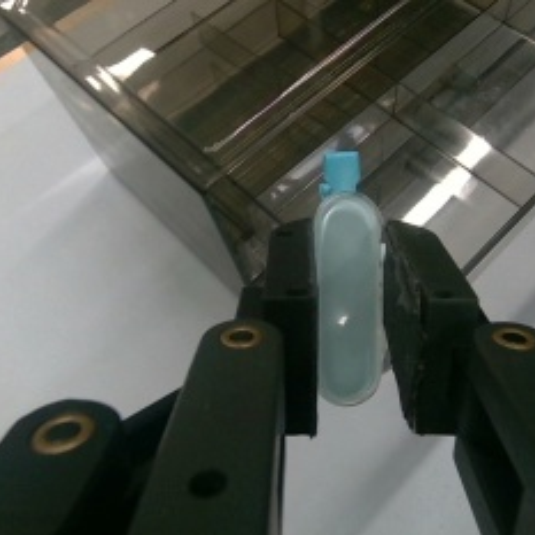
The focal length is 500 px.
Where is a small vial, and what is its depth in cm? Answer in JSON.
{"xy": [347, 301], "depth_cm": 9.9}
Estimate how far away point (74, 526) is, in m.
0.050
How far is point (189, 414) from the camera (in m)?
0.060
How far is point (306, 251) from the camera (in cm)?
9.6
